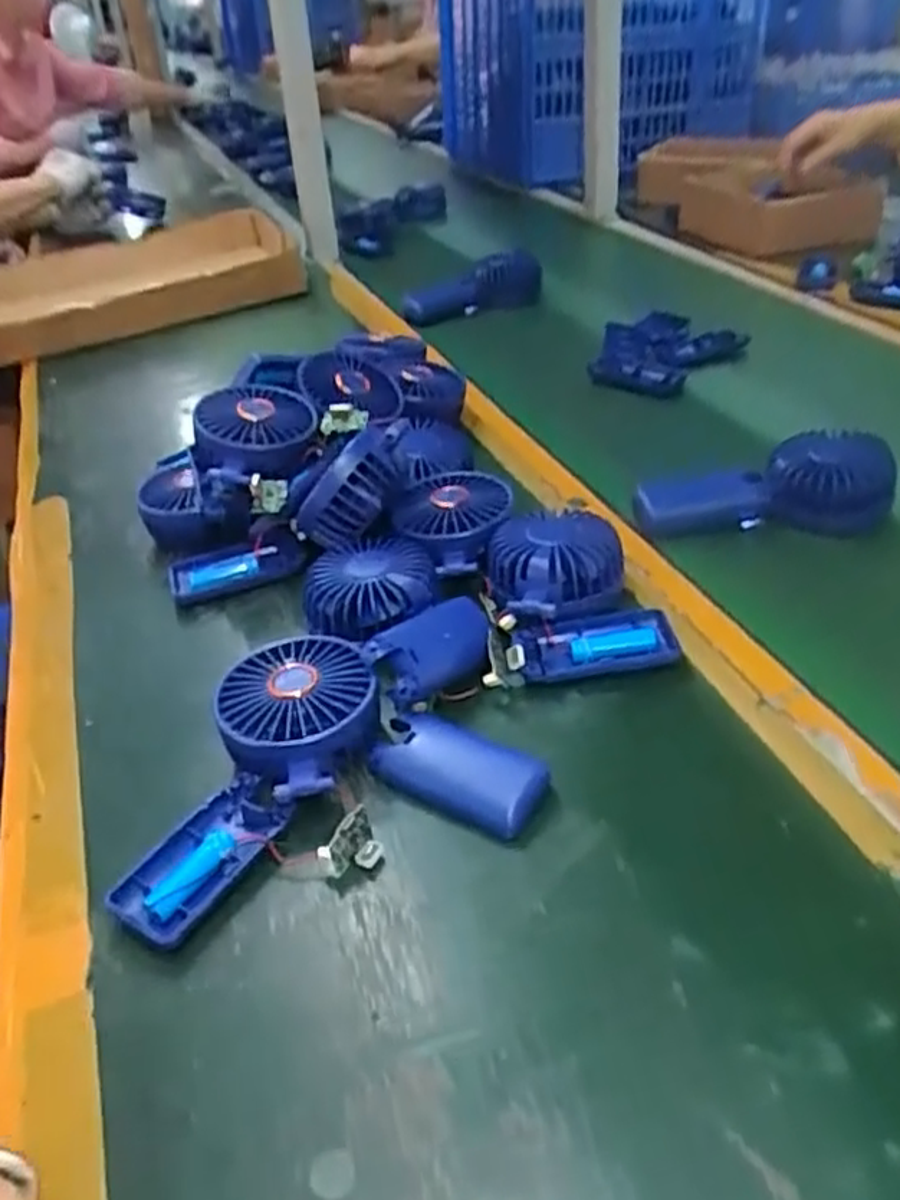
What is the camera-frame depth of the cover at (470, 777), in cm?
47.2
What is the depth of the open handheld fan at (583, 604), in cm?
56.0
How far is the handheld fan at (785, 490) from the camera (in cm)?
66.2
